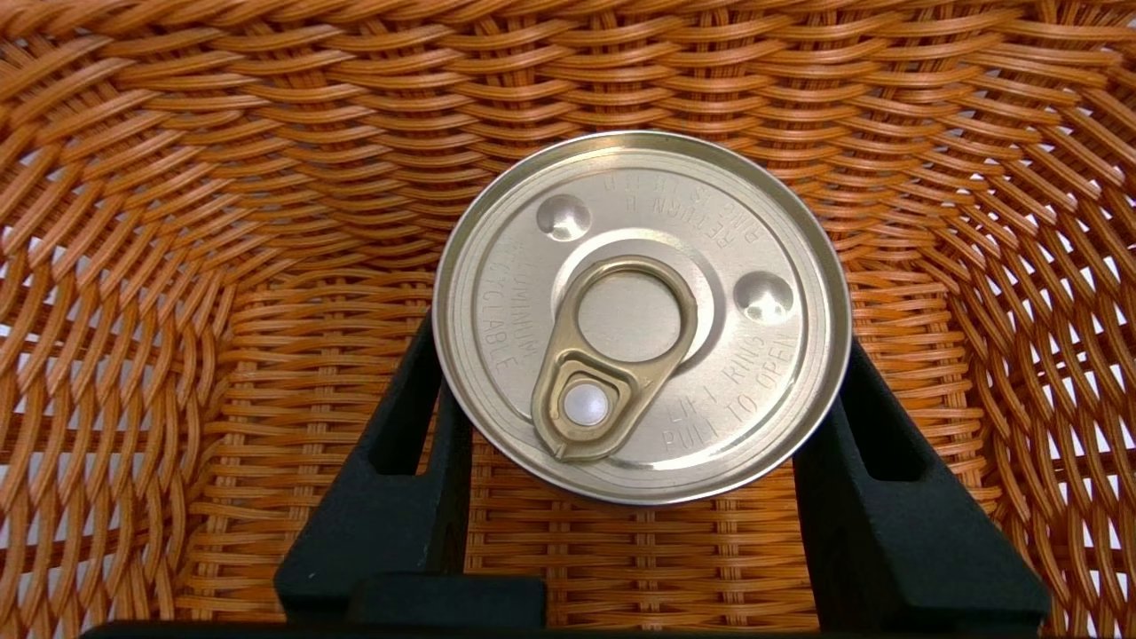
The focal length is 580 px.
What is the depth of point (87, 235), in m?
0.145
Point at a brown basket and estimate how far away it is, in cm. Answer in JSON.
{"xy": [254, 145], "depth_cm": 15.6}
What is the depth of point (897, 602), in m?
0.068
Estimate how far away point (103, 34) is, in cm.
12.9
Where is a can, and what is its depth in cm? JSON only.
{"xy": [644, 309], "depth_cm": 9.4}
